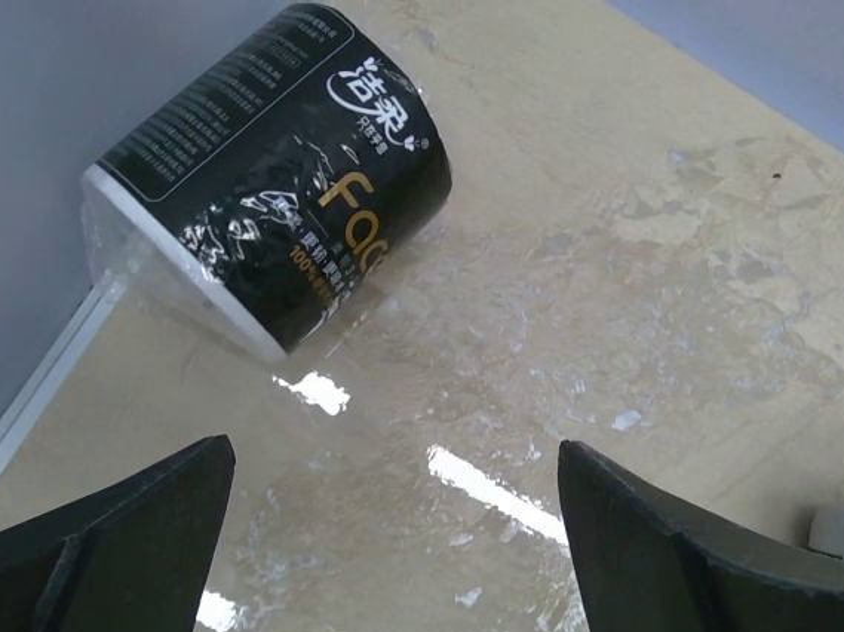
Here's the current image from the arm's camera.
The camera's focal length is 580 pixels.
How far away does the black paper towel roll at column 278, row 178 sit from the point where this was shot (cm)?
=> 19.0
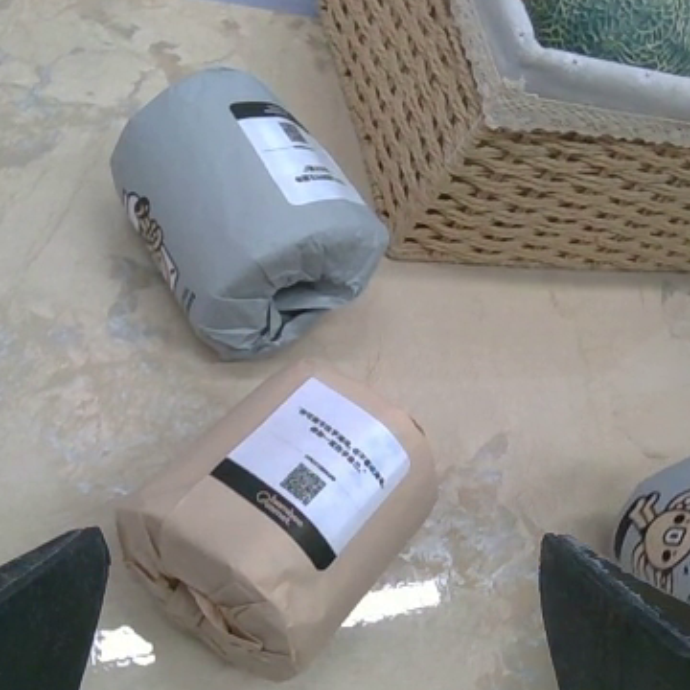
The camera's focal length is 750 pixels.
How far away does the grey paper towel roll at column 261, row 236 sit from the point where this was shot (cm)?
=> 35.9
